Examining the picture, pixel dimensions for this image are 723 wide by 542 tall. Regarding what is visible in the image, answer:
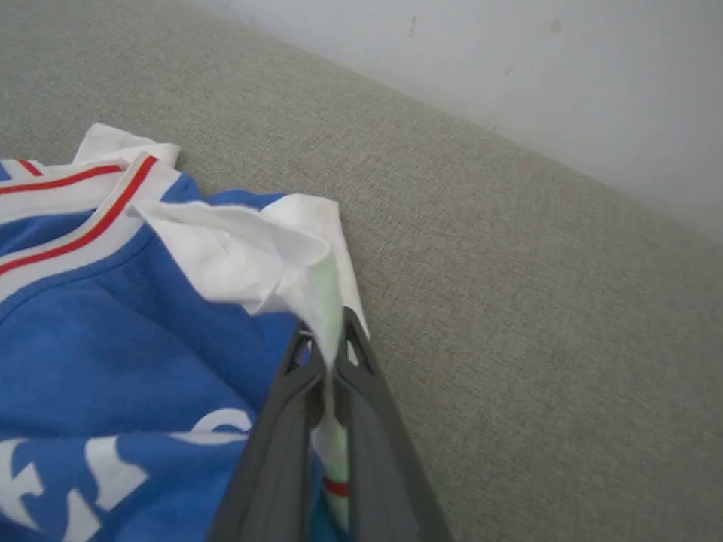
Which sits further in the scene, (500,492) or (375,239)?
(375,239)

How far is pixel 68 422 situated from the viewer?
3.77 inches

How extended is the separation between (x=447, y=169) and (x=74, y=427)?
237 mm

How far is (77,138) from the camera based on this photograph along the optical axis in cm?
20.0

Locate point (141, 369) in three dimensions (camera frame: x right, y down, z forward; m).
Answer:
(-0.070, 0.031, 0.112)

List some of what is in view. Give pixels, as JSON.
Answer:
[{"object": "garment", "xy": [256, 257]}]

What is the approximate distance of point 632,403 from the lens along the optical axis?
18.8 cm

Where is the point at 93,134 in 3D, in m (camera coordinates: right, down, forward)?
(-0.148, -0.076, 0.191)

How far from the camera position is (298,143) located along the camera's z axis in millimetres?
236

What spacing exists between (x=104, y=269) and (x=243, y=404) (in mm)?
74

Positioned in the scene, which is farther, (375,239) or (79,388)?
(375,239)

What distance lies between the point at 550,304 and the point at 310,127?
7.18 inches

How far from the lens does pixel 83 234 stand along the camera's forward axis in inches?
5.39

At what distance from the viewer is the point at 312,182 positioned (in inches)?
8.62

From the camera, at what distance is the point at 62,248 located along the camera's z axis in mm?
130

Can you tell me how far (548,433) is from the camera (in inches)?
6.71

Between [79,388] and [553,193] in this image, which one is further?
[553,193]

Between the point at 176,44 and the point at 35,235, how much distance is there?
0.730 ft
